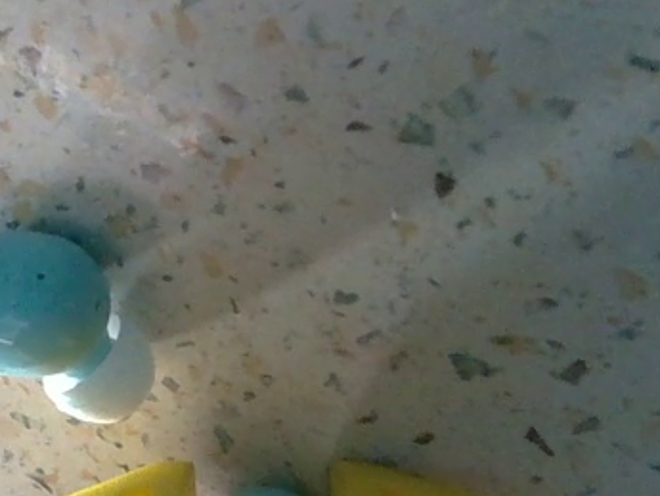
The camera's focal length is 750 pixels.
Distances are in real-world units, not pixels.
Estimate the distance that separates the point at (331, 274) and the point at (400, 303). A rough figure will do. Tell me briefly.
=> 8 mm or so.
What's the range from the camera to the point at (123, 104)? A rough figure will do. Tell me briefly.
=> 71 mm, roughly.
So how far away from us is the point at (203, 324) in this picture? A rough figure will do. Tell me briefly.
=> That's 84 mm.
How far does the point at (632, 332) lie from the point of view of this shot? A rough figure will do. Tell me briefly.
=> About 74 mm.
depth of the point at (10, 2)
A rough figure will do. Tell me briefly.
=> Depth: 68 mm.
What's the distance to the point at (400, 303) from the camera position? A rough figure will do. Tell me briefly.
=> About 77 mm.
